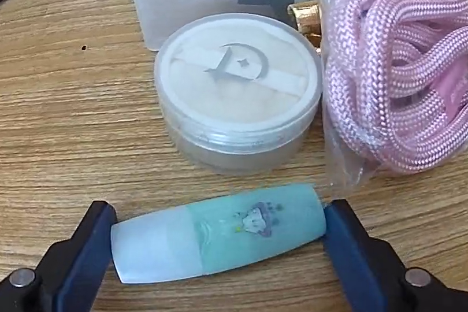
Estimate the frosted pale-blue cap's real width, not how big it looks in the image.
2.4 cm

